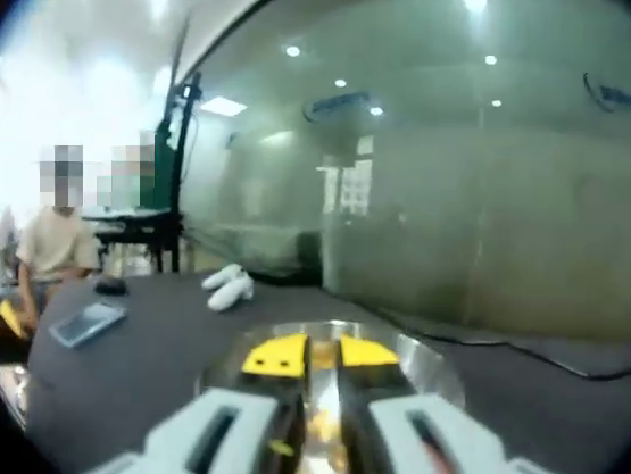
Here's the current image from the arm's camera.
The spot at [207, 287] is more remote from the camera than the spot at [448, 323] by 10.4 cm.
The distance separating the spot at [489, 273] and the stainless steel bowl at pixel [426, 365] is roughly 30.8 cm.
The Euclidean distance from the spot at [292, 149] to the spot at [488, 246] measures 62.0 cm.
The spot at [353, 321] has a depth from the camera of 45.2 cm.
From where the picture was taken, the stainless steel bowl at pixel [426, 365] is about 17.5 cm away.
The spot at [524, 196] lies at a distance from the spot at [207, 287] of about 70.6 cm.
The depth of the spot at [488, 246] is 37.1 cm.
